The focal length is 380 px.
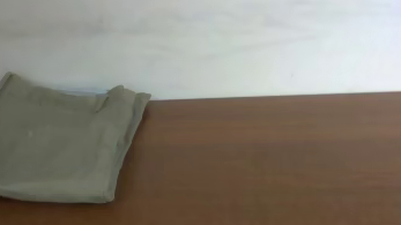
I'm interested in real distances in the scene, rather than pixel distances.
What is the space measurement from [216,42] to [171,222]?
0.33m

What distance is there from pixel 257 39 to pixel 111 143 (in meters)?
0.29

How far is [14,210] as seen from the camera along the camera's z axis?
1.281 ft

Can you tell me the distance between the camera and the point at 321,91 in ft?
2.09

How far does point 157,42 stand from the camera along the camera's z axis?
610mm

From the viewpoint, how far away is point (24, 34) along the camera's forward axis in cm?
60.9

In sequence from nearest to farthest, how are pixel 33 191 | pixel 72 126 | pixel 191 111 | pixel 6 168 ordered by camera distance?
1. pixel 33 191
2. pixel 6 168
3. pixel 72 126
4. pixel 191 111

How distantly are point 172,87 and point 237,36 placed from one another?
0.13m

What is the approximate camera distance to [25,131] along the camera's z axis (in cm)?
51.0

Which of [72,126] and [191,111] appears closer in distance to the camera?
[72,126]

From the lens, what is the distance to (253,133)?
1.729ft

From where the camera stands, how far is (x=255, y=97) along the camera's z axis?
63.9cm

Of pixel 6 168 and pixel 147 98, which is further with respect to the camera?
pixel 147 98

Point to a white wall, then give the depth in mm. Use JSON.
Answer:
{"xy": [204, 10], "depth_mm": 589}

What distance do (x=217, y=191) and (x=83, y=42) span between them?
35.4 centimetres

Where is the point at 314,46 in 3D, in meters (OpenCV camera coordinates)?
(0.175, -0.100, 0.608)

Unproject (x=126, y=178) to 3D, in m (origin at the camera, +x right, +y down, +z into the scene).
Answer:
(-0.090, 0.079, 0.442)

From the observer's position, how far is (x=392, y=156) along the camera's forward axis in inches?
18.12
